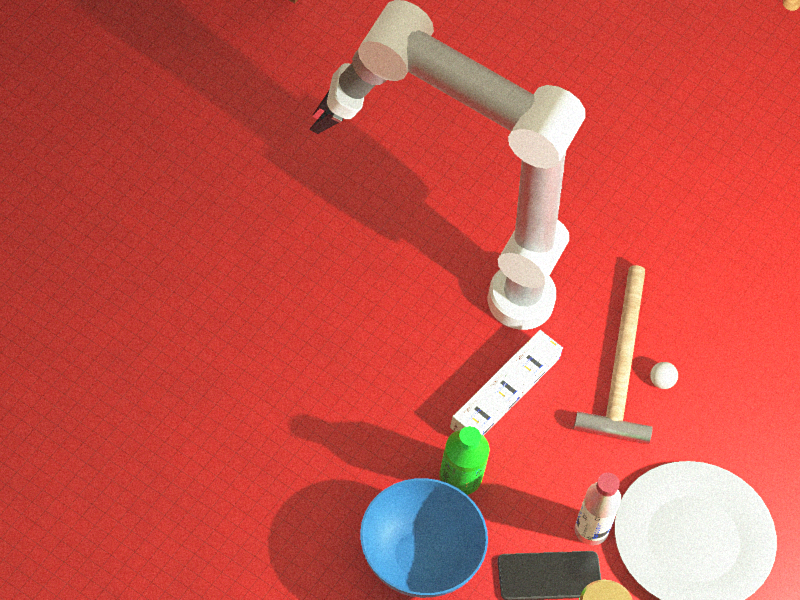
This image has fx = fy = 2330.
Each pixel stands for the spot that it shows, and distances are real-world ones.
| range pixel 118,326 to pixel 670,436 | 3 feet |
| the bottle near 598,510 depth value | 10 feet |
| pixel 225,373 ↔ the plate near 695,533 distance | 2 feet |
| the box near 508,384 depth (from camera) | 11 feet |
| the phone near 547,574 distance from viewpoint | 11 feet |
| the plate near 695,533 range from camera | 11 feet |
| Distance (the bottle near 598,510, pixel 474,42) | 3 feet |
